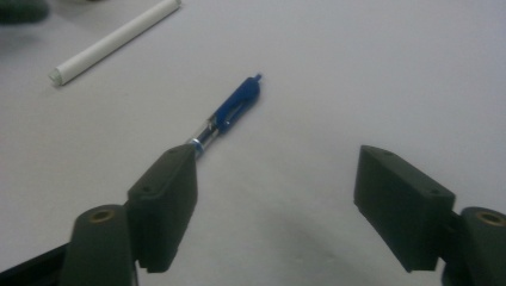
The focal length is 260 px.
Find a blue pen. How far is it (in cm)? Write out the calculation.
Location: (220, 122)
Opposite edges: (220, 107), (235, 121)
Size in pixels = sqrt((235 - 220)^2 + (121 - 107)^2) = 21 px
True size ≈ 1.3 cm
Distance = focal length * true size / size in pixels = 260 * 1.3 / 21 = 16.1 cm
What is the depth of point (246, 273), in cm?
12.4
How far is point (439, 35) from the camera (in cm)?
22.6
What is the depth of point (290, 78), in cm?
20.2
